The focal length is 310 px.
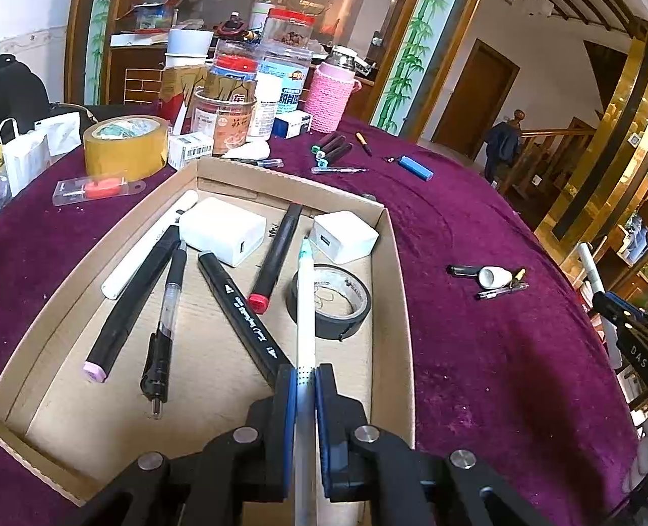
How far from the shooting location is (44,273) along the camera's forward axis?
0.173m

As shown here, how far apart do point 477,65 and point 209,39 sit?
5.131 m

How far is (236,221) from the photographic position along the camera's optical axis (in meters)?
0.238

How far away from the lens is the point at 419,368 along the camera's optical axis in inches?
8.91

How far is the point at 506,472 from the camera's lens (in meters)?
0.169

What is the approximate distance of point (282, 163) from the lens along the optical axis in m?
0.412

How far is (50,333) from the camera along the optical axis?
0.409ft

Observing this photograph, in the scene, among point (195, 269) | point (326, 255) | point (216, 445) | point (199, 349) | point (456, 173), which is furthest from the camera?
point (456, 173)

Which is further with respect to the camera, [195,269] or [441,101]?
[441,101]

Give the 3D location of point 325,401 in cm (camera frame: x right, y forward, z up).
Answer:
(0.1, 9.0, -4.3)

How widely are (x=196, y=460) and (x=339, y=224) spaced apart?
0.239m

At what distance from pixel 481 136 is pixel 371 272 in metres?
5.515

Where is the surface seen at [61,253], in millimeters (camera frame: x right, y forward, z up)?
(-221, 194, 14)

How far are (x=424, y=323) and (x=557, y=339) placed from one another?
0.249 m

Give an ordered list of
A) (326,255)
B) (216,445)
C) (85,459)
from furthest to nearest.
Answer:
(326,255) → (85,459) → (216,445)

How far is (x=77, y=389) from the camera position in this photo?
0.412ft

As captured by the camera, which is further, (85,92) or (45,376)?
(85,92)

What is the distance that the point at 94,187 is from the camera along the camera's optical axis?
25.1 cm

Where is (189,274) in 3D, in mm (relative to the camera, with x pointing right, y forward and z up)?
(-99, 216, -7)

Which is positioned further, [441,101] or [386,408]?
[441,101]

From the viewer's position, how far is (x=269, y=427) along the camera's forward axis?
0.077m

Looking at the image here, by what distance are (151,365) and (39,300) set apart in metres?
0.120

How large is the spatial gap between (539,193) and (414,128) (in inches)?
100.85
